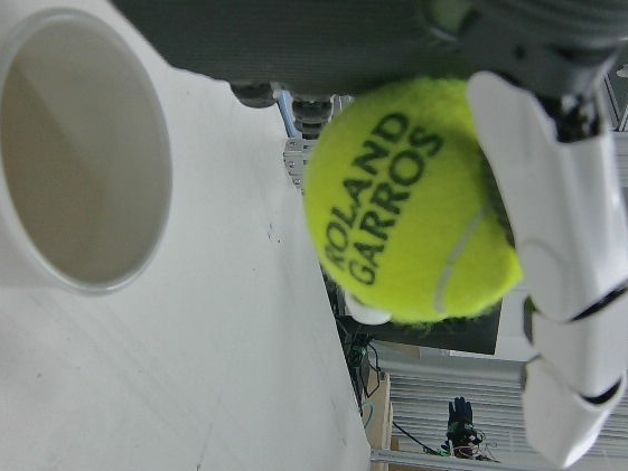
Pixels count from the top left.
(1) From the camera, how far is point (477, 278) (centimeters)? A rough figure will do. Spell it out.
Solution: Eleven centimetres.
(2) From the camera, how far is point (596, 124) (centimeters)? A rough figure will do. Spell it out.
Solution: Seven centimetres.
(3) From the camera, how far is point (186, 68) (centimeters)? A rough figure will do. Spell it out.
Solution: Ten centimetres.
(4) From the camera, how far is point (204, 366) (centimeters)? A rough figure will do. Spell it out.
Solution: Fifty-two centimetres.
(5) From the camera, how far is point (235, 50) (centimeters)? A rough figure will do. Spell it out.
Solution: Nine centimetres.
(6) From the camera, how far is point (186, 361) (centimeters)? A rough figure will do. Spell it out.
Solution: Forty-eight centimetres.
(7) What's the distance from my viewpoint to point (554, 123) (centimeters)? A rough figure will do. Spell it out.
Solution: Seven centimetres.
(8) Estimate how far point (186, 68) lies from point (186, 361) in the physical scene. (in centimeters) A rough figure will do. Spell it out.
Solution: Forty-two centimetres.
